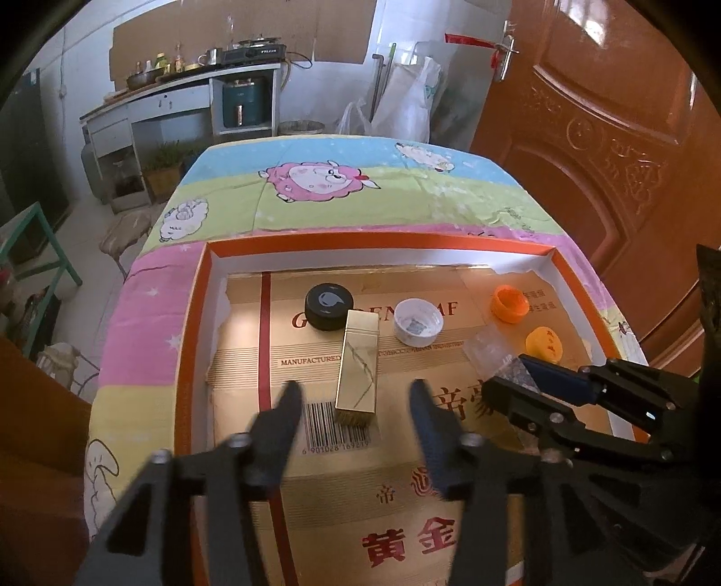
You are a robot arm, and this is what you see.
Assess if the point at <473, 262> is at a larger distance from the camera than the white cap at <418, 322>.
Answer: yes
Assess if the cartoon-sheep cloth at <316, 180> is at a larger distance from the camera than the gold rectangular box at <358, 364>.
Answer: yes
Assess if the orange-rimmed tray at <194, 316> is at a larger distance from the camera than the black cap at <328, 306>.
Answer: no
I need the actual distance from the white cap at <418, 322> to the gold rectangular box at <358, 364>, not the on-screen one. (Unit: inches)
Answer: About 2.0 in, straight-line.
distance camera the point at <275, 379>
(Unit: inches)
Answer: Depth: 5.5 in.
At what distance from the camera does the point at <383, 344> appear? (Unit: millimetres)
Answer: The camera is 162 mm from the point at <383, 344>.
